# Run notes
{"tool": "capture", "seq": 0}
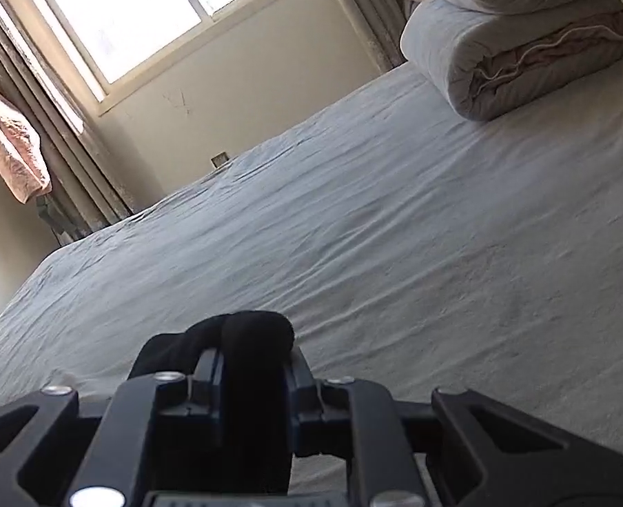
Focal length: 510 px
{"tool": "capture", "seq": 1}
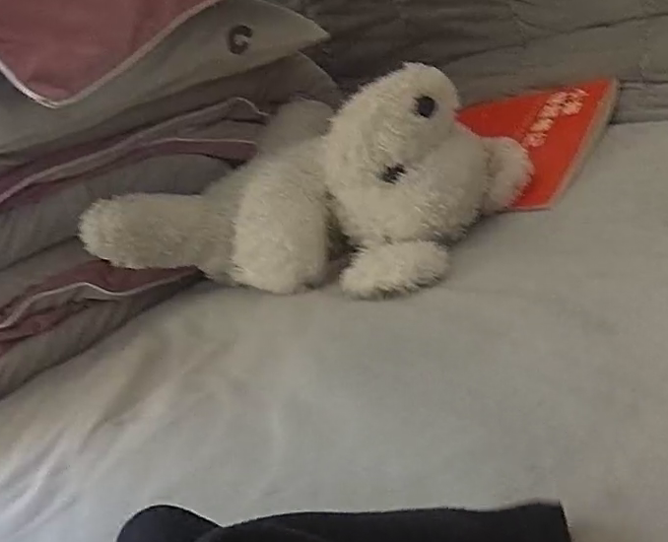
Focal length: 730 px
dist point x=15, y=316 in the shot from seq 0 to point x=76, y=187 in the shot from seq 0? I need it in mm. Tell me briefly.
1400 mm
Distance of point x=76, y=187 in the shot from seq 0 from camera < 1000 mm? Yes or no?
no
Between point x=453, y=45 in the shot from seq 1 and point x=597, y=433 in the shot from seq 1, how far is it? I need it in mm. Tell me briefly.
approx 546 mm
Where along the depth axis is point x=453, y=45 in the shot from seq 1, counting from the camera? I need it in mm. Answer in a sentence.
The depth is 734 mm.
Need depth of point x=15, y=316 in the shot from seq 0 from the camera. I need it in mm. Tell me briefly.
1258 mm from the camera.
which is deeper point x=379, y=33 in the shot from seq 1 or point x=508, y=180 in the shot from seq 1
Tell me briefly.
Point x=379, y=33 in the shot from seq 1, I'd say.
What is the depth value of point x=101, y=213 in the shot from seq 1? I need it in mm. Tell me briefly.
About 550 mm.
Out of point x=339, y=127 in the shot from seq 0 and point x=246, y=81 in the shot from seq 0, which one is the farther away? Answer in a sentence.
That's point x=246, y=81 in the shot from seq 0.
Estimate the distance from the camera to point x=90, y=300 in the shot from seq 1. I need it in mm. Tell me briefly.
681 mm or so.
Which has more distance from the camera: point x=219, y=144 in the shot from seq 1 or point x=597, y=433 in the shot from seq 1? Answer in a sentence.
Point x=219, y=144 in the shot from seq 1 is farther.
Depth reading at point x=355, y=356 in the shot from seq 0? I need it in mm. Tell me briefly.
409 mm or so.
